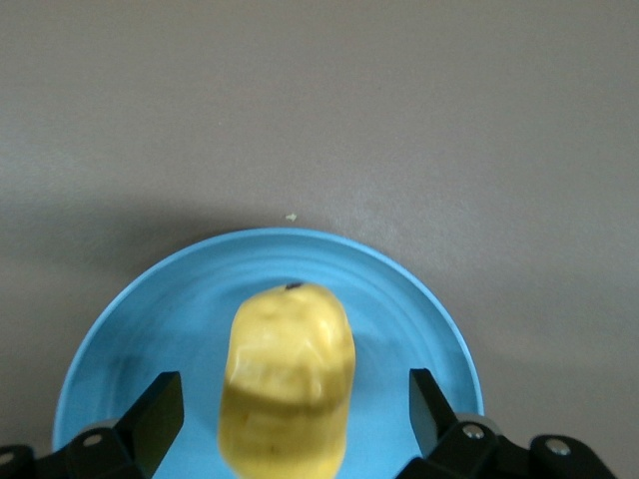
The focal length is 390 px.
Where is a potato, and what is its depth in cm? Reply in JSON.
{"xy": [290, 389], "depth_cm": 14.9}
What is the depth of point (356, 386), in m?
0.193
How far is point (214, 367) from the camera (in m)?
0.187
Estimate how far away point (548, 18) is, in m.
0.208
